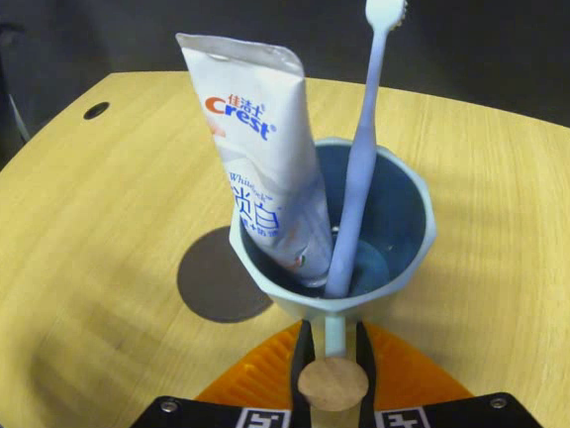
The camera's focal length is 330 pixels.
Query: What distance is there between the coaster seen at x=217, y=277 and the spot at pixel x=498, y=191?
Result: ~0.26 metres
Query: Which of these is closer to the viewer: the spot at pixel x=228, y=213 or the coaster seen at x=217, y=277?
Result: The coaster seen at x=217, y=277
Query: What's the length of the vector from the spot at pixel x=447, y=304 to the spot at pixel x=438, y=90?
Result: ~0.28 metres
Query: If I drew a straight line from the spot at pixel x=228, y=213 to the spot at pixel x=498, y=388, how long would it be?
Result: ~0.27 metres
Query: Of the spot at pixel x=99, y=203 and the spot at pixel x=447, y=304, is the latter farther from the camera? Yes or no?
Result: No
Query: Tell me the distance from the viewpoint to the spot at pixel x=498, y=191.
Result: ~0.24 metres
